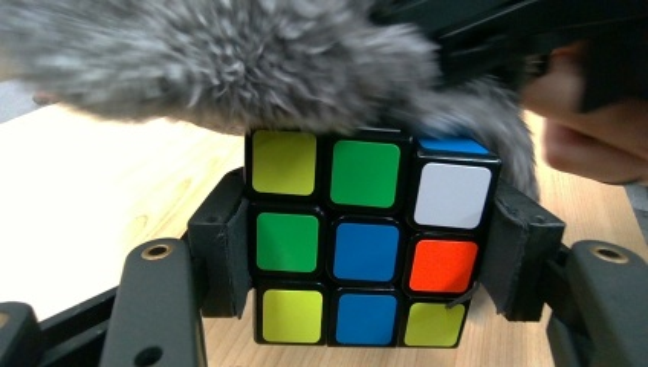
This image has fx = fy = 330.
How much is the width of the colourful puzzle cube at pixel (367, 245)?
Options: 3.8 centimeters | 5.8 centimeters | 9.1 centimeters
Answer:
5.8 centimeters
What is the distance between the grey cloth at pixel (230, 61) and the colourful puzzle cube at pixel (367, 245), measured point to point?
Options: 5.5 centimeters | 2.8 centimeters
Answer:
5.5 centimeters
What's the camera's distance to the colourful puzzle cube at pixel (367, 245)?
Options: 4.6 centimeters | 2.5 centimeters | 8.3 centimeters
Answer:
8.3 centimeters
What's the depth of the grey cloth at pixel (230, 61) in this frame?
Options: 5.0 centimeters | 11.7 centimeters | 17.8 centimeters | 7.7 centimeters
Answer:
7.7 centimeters
